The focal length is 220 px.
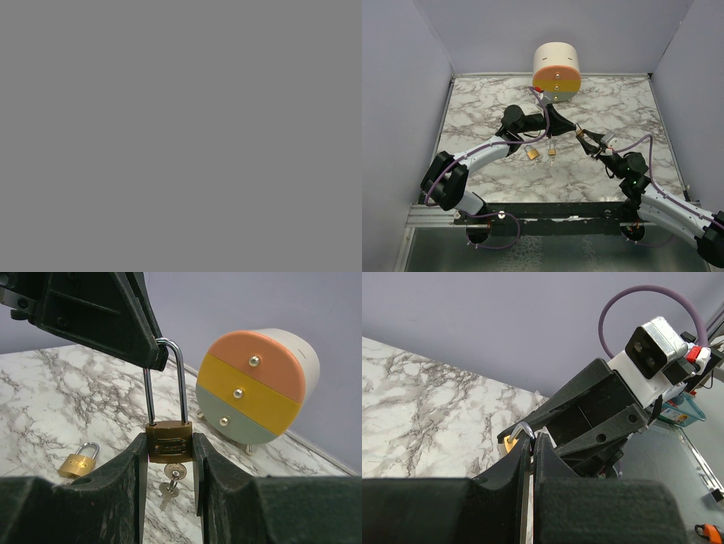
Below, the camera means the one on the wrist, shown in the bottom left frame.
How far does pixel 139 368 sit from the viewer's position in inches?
28.36

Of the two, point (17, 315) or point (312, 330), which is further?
point (312, 330)

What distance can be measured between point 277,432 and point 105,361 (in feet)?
1.784

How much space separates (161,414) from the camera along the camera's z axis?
1.851 ft

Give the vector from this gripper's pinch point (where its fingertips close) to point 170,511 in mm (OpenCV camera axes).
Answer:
(-12, 152, 218)

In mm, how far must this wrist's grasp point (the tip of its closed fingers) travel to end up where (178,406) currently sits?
458

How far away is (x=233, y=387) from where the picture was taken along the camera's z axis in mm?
471

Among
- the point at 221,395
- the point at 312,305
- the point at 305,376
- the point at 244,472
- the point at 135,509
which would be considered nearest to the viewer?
the point at 244,472

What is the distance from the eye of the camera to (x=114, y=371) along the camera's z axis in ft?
2.189

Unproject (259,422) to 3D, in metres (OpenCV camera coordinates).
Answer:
(0.160, 0.029, 0.458)

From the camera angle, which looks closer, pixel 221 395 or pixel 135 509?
pixel 135 509

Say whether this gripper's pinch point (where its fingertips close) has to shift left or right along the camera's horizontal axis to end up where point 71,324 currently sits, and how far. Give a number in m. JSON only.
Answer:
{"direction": "left", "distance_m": 0.065}

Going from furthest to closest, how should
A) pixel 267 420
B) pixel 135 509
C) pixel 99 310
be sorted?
1. pixel 267 420
2. pixel 99 310
3. pixel 135 509

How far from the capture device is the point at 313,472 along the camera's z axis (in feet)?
1.750

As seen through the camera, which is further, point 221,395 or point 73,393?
point 73,393

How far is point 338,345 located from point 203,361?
0.328 metres

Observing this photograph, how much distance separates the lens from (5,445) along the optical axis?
38.6 cm

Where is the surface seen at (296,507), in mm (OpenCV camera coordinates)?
(17, 14, 32)

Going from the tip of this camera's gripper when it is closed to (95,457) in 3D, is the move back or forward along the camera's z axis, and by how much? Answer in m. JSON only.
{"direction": "forward", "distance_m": 0.265}

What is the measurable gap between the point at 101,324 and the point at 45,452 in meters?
0.353

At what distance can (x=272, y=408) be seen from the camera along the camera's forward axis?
1.416ft

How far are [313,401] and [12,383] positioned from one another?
0.758m

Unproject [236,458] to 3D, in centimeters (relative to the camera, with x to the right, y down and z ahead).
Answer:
(12.4, 11.2, 50.4)

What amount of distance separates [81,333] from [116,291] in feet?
0.116

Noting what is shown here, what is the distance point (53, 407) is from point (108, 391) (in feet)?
0.454

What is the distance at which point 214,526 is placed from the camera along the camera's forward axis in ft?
0.248

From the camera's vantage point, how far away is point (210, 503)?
3.27 inches
